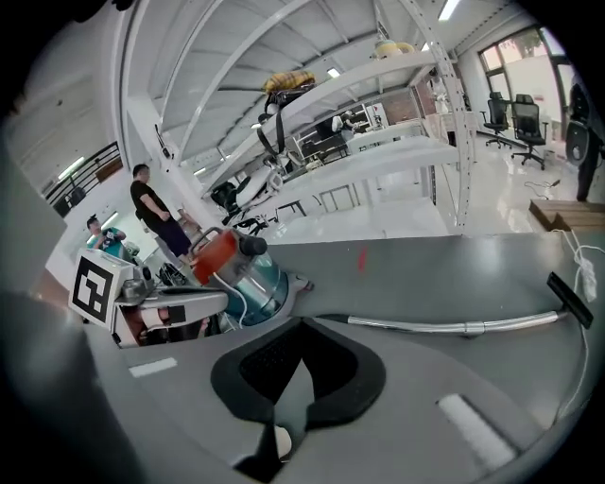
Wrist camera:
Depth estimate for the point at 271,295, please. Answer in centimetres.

50.8 cm.

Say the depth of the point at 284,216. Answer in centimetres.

210.3 cm.

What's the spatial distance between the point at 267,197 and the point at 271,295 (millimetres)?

819 mm.

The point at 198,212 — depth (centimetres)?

135.9 cm.

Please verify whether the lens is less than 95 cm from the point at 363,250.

Yes.

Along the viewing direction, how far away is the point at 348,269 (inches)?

25.7 in.

